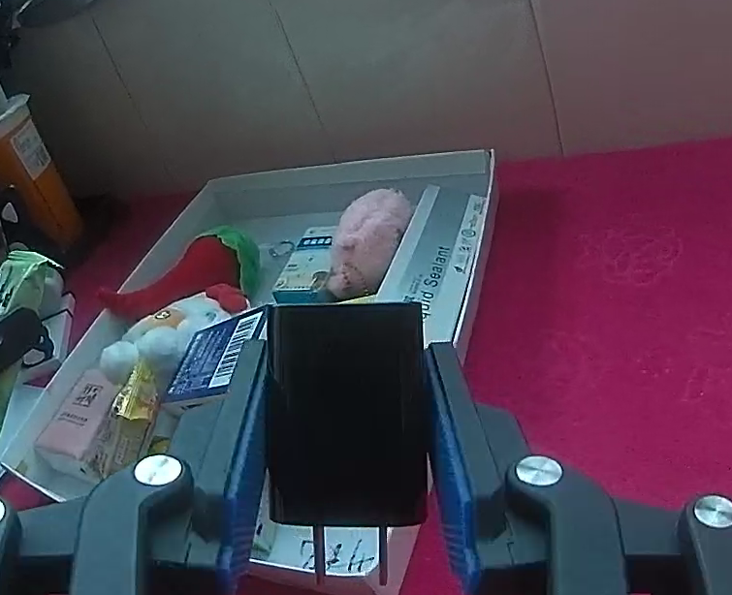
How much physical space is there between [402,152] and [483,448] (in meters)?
0.430

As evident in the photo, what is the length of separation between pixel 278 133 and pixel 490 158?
8.29 inches

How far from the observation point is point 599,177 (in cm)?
40.9

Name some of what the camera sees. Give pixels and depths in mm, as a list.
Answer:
- black charger [344, 406]: 108 mm

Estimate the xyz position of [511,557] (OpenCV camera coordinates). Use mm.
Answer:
(19, 34, 71)

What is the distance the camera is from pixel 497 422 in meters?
0.096

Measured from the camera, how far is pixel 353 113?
483 mm

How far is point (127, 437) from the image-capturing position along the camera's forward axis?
0.974ft

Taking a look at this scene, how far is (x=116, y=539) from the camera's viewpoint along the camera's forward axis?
0.216ft

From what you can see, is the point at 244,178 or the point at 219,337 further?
the point at 244,178

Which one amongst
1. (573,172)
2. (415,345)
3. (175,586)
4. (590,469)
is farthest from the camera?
(573,172)

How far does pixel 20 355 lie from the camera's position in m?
0.221

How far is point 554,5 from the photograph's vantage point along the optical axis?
368 millimetres

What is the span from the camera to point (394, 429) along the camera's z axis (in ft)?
0.357

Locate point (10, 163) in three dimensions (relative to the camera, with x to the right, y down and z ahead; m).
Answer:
(-0.338, -0.116, 0.485)

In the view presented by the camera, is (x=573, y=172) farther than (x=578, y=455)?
Yes

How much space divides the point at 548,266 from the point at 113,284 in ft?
1.221

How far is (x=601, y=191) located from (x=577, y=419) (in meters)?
0.191
